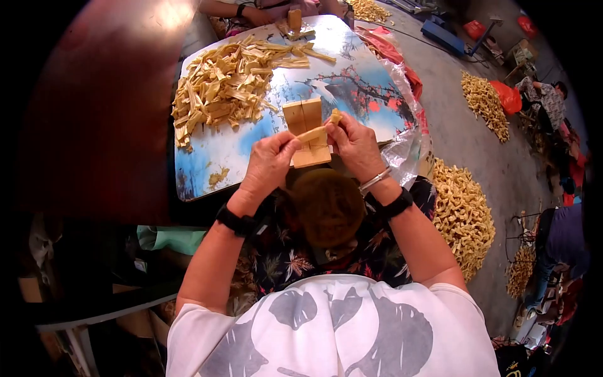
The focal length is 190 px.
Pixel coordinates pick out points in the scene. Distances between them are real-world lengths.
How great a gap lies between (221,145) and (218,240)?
23.8 centimetres

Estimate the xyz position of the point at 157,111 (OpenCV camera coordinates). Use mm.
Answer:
(-405, -264, 384)

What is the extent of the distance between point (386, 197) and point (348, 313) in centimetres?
17.6

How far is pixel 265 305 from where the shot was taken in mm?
273

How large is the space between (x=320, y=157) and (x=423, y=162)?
48.7cm

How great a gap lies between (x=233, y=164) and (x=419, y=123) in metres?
0.446

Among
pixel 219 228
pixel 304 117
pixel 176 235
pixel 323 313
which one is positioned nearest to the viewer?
pixel 323 313

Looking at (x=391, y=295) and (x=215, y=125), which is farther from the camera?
(x=215, y=125)

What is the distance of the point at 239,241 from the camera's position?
28.9 centimetres

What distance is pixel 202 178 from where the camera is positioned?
0.391 meters

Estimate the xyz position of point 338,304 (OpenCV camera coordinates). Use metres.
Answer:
(0.057, 0.152, 0.264)

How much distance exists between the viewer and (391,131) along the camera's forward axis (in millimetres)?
371

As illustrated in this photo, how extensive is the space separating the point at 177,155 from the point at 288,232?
352 mm

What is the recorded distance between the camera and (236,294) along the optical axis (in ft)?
2.378

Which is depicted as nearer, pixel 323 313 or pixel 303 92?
pixel 323 313

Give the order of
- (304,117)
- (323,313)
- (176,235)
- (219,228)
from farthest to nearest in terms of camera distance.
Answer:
(176,235), (304,117), (219,228), (323,313)

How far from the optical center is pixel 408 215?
10.41 inches

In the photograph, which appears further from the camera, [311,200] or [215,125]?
[311,200]

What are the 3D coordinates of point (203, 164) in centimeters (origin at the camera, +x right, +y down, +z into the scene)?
(-22.2, -9.2, 39.3)

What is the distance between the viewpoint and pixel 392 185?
0.269 meters

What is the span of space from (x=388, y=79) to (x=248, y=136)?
38.6 centimetres

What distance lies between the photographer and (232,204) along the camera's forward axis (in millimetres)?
274

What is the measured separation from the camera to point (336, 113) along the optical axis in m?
0.263
